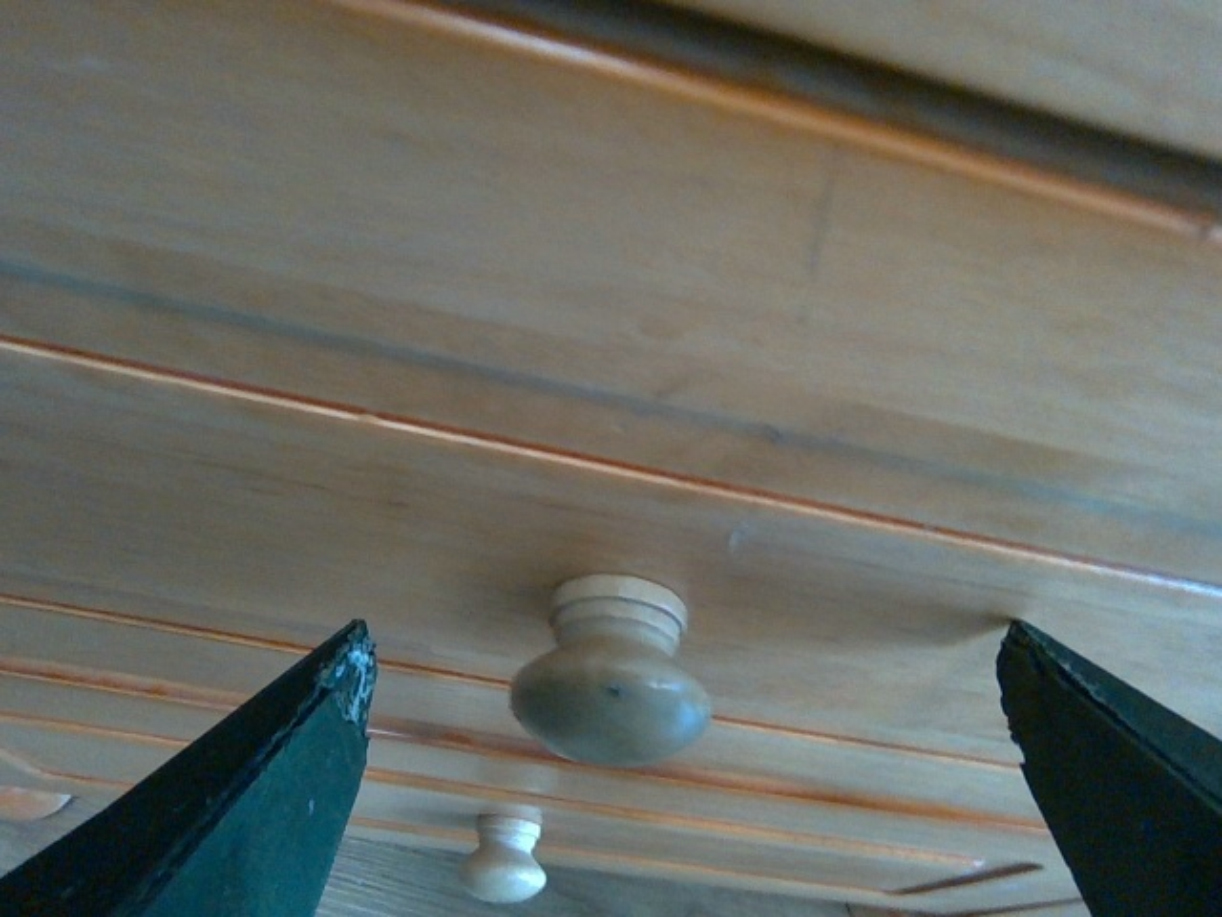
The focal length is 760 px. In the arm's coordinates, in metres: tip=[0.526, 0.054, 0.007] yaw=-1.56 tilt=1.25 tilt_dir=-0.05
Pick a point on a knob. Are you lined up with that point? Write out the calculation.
Knob: pixel (608, 698)
Spot straight below the gripper: (672, 637)
Offset right in the image ≈ -0.010 m
Offset up in the image ≈ -0.013 m
Image right, in the arm's axes = (cos(yaw), sin(yaw)) = (cos(-1.56), sin(-1.56)) = (0.011, -1.000)
Image up, in the arm's axes = (-sin(yaw), cos(yaw)) = (1.000, 0.011)
Move = offset right × image right + offset up × image up = -0.010 × (0.011, -1.000) + (-0.013) × (1.000, 0.011) = (-0.013, 0.010) m
Target = tip + move = (0.526, 0.054) + (-0.013, 0.010) = (0.513, 0.064) m
Length of the move = √((-0.013)² + 0.010²) = 0.016 m
Lined up (within 0.02 m)? 0.016 < 0.02, so yes
